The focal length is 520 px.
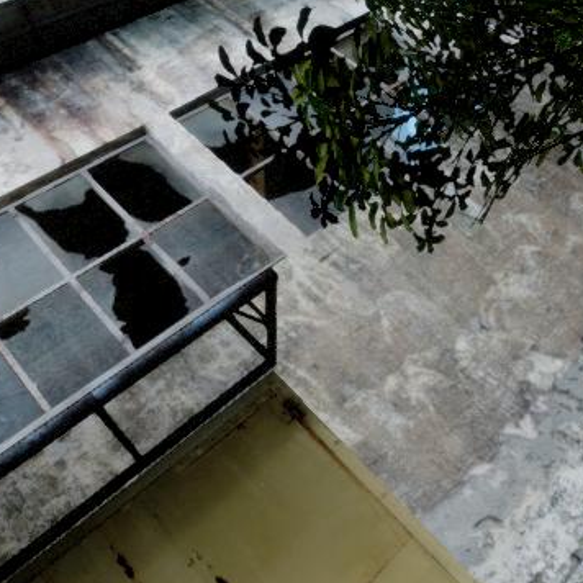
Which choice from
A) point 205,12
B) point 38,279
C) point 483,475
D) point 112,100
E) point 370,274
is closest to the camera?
point 483,475

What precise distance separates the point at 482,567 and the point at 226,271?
36.6ft

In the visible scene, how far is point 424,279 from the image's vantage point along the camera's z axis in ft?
18.6

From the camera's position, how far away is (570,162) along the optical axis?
22.1ft

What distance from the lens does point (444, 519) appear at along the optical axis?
4.26 meters

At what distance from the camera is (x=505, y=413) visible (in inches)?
189

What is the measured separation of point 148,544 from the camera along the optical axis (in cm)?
410

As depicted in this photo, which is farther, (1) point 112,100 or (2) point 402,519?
(1) point 112,100

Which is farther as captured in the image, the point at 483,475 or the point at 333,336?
the point at 333,336

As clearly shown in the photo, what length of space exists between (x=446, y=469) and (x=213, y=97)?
221 inches

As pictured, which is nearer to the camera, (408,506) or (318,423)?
(408,506)

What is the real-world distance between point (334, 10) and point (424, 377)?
20.2ft

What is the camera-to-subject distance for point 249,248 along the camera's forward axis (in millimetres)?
14373

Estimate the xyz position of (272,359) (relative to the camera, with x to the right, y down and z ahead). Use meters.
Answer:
(-0.16, 0.65, 4.88)

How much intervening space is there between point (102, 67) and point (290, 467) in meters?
5.95

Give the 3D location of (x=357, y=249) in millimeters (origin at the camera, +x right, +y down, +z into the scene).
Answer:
(753, -440, 5856)

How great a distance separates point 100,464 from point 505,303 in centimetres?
428

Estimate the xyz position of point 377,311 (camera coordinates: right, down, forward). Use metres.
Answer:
(0.91, 0.23, 5.41)

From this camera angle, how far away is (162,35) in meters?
7.89

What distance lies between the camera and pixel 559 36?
711 cm

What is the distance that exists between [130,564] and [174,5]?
769 centimetres

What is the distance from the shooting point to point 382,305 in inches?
215

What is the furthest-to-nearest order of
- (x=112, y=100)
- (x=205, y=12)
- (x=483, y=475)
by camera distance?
(x=205, y=12) > (x=112, y=100) > (x=483, y=475)
